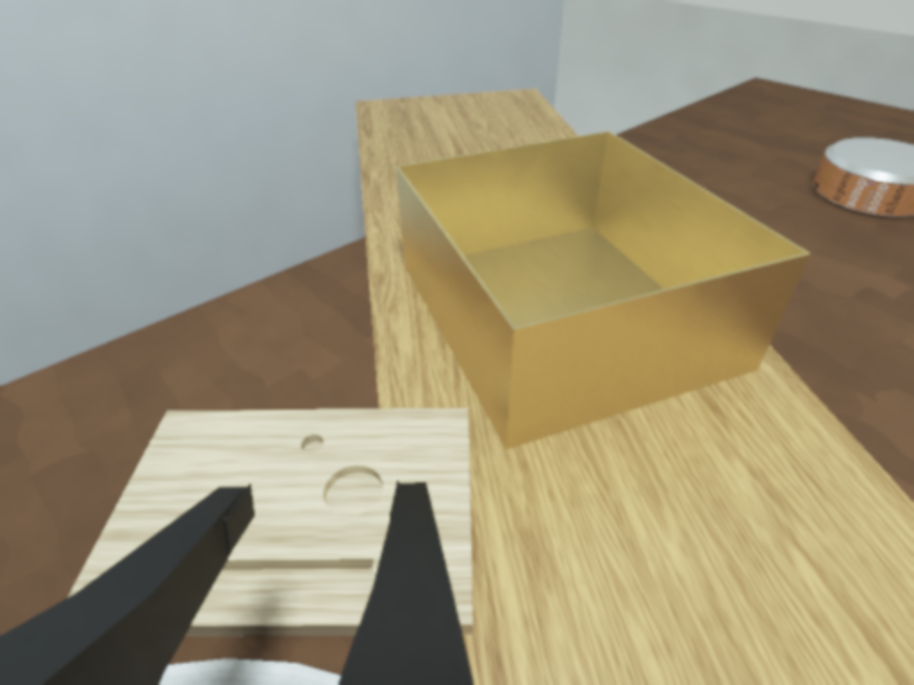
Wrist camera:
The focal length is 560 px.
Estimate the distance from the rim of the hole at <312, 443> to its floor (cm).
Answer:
0.6 cm.
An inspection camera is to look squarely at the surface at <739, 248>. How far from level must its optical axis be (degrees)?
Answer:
0 degrees.
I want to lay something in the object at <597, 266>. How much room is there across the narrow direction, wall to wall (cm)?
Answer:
15.0 cm.
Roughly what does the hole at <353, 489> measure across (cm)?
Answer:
2.6 cm.
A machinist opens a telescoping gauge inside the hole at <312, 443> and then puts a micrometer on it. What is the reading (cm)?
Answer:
1.1 cm.
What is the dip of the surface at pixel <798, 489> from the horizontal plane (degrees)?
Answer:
0 degrees.
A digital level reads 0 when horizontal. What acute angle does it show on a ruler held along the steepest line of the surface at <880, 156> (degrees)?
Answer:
0 degrees.
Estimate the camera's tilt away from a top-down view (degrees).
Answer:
50 degrees.
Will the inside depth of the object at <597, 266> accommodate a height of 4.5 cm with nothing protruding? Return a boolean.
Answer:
True
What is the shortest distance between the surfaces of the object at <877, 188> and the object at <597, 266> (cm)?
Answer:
19.6 cm.
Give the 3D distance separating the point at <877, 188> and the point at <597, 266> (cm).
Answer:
23.4 cm.
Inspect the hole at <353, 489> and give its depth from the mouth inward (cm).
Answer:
0.6 cm.
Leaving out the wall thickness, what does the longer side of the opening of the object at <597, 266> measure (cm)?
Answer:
17.1 cm.
